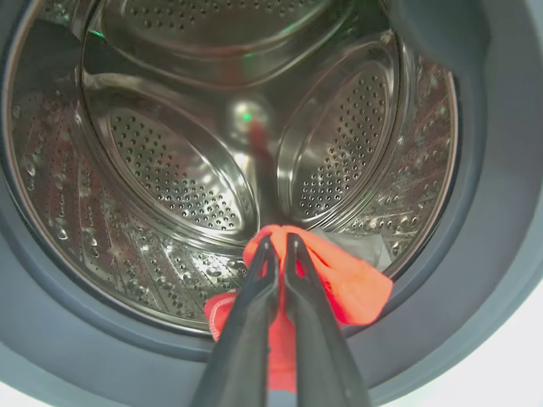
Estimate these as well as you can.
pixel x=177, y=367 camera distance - 22.4cm
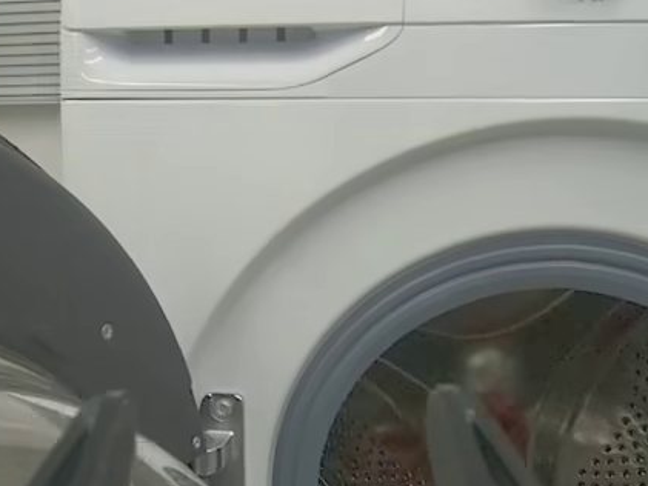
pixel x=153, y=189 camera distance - 45.9cm
